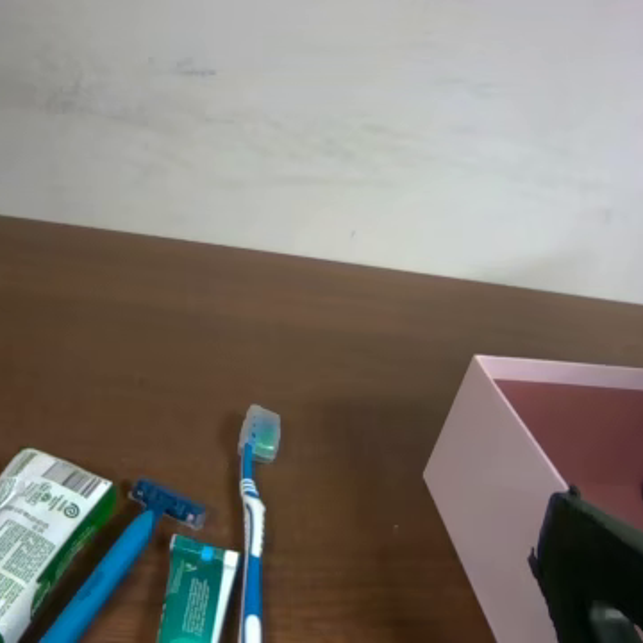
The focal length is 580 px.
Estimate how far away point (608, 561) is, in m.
0.077
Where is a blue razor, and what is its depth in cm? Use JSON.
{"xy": [161, 501], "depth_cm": 30.0}
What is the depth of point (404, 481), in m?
0.359
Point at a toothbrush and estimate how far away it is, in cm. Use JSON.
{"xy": [259, 434], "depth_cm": 35.3}
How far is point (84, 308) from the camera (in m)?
0.470
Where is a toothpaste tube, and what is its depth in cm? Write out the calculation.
Pixel: (204, 565)
Edge pixels: (168, 588), (228, 596)
Apparent span = sqrt((228 - 168)^2 + (596 - 588)^2) = 61 px
True span: about 2.7 cm
Distance from the camera = focal length * true span / apparent span = 580 * 2.7 / 61 = 25.7 cm
